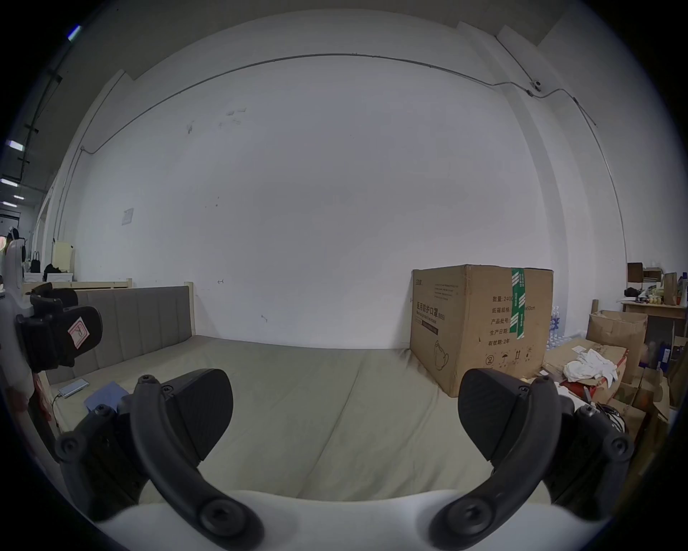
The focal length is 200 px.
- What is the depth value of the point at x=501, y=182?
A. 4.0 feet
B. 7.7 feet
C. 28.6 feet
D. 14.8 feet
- A. 4.0 feet
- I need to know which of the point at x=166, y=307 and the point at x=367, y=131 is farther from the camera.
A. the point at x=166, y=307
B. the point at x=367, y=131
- B. the point at x=367, y=131
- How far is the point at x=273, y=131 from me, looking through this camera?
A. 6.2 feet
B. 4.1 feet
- B. 4.1 feet
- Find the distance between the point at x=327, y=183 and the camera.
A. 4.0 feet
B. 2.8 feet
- A. 4.0 feet
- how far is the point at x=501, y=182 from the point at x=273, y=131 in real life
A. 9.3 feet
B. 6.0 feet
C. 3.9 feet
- B. 6.0 feet
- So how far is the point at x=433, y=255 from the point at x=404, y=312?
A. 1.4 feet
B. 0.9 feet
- A. 1.4 feet
